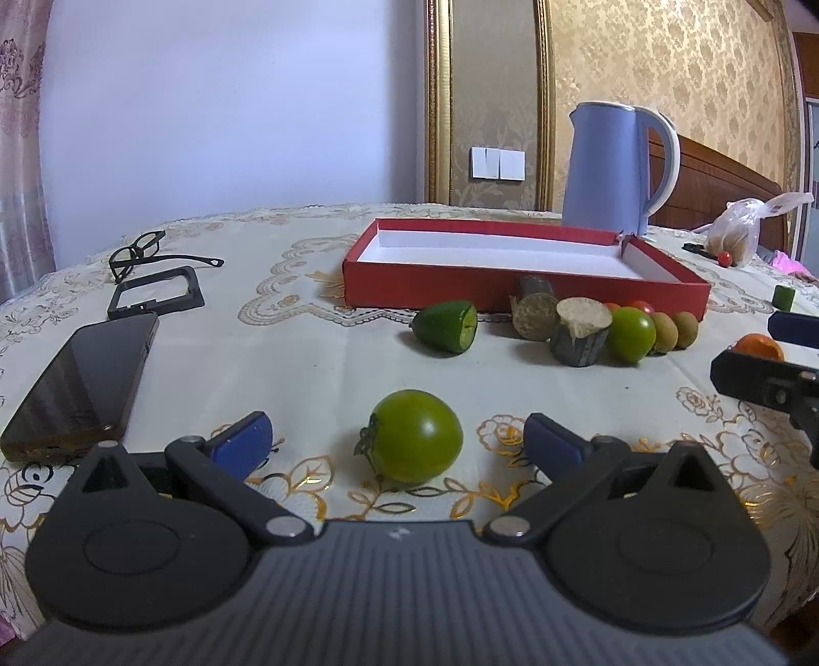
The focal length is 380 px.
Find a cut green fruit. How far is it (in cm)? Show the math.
Position in the image: (447, 326)
Edges: (414, 316), (476, 332)
Size in pixels = √((476 − 414)² + (332 − 316)²) = 64 px
Real size ≈ 3.7 cm
Distance from the camera = focal length × real size ÷ size in pixels = 380 × 3.7 ÷ 64 = 22.0 cm
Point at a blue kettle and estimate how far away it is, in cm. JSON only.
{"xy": [612, 169], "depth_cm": 48.0}
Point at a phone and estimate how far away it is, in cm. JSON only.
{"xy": [82, 379], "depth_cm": 16.2}
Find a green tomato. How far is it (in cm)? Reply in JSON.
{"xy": [416, 442], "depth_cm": 12.1}
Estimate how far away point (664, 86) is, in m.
1.036
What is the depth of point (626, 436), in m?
0.147
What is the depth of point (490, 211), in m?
0.744
